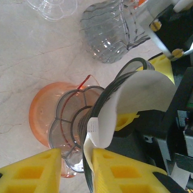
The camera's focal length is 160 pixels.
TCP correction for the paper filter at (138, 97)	Right by 0.046 m, then up by 0.021 m.
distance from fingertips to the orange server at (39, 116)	0.158 m.
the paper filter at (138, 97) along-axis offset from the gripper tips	0.037 m.
